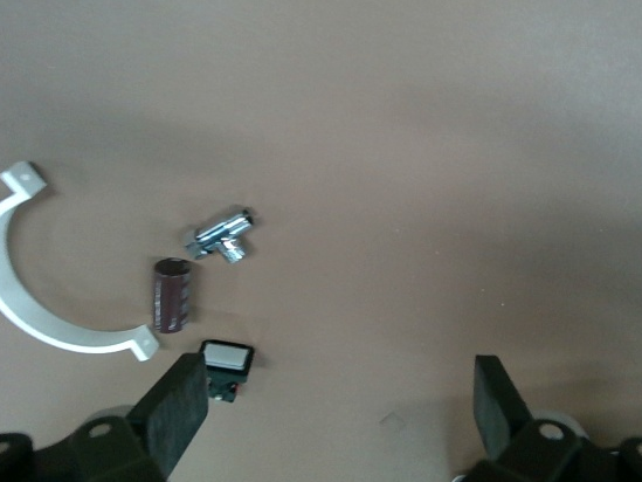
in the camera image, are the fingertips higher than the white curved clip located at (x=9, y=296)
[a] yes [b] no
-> b
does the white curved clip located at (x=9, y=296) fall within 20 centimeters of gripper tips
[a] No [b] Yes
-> a
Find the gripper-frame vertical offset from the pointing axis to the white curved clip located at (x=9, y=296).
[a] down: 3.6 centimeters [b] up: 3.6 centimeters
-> a
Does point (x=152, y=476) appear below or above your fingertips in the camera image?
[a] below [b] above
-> a
